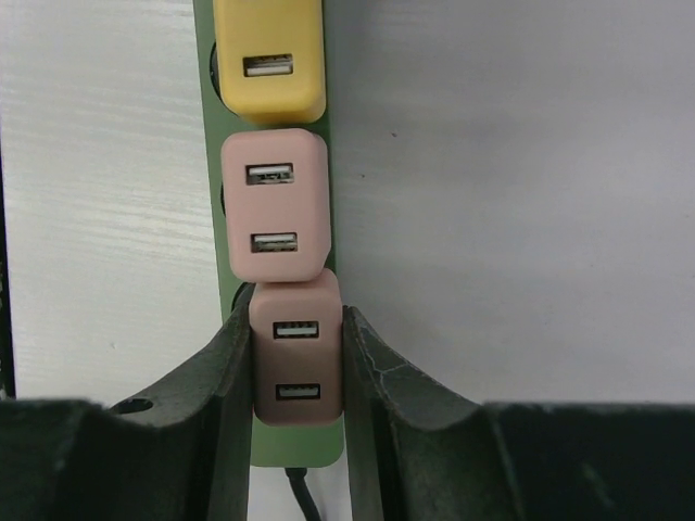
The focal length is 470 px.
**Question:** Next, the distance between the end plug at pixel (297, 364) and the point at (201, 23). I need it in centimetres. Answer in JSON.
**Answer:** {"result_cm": 12.3}

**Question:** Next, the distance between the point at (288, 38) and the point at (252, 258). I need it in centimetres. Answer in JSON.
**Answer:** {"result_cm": 5.5}

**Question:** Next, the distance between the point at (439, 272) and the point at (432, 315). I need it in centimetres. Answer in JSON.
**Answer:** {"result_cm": 1.9}

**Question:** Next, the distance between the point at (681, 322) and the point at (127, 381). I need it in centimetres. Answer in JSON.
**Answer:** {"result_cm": 25.2}

